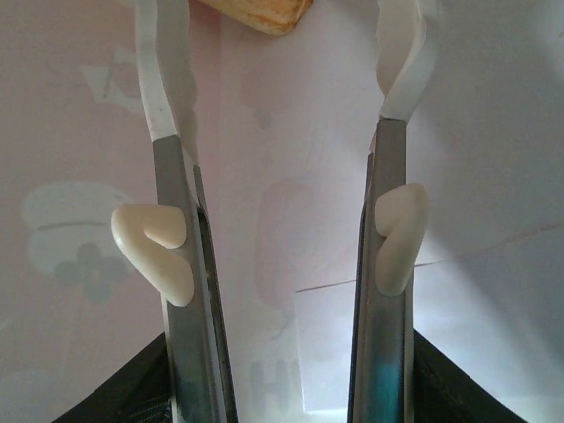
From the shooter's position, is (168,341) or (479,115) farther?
(479,115)

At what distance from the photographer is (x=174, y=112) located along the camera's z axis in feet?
0.317

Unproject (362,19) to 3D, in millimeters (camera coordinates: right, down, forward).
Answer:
(37, -89, 179)

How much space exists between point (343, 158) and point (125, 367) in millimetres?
135

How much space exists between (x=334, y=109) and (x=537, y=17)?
0.279 ft

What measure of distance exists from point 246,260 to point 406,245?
0.160 metres

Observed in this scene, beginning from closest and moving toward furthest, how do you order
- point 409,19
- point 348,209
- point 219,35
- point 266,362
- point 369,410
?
point 369,410
point 409,19
point 348,209
point 266,362
point 219,35

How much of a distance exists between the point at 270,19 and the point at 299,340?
166mm

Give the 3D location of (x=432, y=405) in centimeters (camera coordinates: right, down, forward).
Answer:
(2.8, 3.6, 7.1)

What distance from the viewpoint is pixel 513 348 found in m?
0.131

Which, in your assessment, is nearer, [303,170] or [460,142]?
[460,142]

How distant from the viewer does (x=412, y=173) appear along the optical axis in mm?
159

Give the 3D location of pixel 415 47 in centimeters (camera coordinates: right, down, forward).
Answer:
(3.3, -4.0, 9.5)

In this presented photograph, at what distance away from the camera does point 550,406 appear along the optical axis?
0.406 feet

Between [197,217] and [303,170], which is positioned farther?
[303,170]

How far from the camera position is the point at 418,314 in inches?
6.09

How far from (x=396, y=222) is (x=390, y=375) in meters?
0.028

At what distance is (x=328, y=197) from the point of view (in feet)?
0.614

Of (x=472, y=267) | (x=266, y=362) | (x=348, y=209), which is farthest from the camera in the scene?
(x=266, y=362)

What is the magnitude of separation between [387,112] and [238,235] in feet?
0.506

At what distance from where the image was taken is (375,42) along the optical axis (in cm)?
17.3

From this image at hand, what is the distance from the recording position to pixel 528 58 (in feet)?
0.433

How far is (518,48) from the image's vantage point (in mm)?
134
